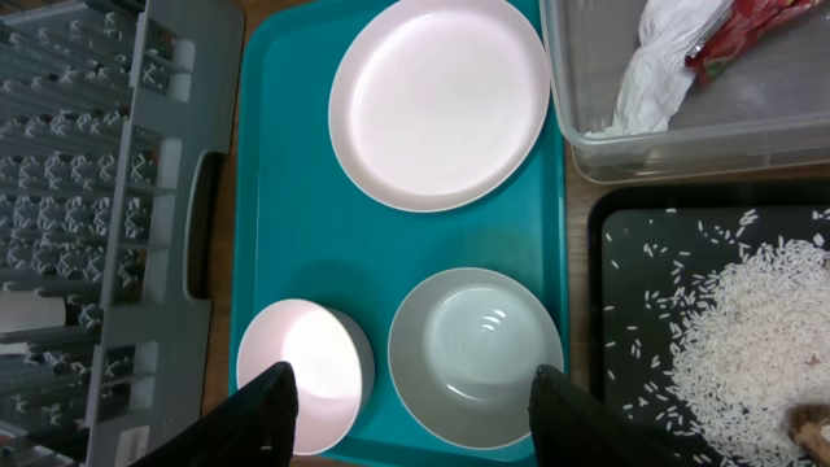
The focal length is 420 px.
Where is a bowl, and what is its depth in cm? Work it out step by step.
Pixel: (474, 336)
Edge pixels: (432, 434), (510, 279)
Apparent span = √((510 - 432)² + (434 - 279)²) = 174 px
Actual span ≈ 12.2 cm
Depth = focal length · actual span / apparent span = 420 · 12.2 / 174 = 29.4 cm
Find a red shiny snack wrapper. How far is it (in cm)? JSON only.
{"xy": [733, 34], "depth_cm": 25.0}
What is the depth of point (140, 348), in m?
0.371
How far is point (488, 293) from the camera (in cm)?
31.7
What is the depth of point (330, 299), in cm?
38.1
